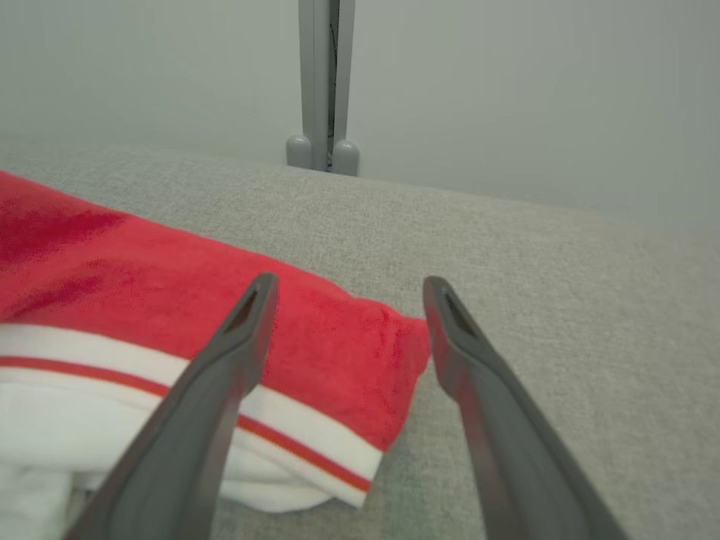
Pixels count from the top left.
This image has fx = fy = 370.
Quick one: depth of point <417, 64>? 434 millimetres
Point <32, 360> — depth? 97 millimetres
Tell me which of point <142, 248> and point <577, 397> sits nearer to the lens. Point <142, 248>
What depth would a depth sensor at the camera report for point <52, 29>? 459 millimetres
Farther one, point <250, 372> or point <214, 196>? Point <214, 196>
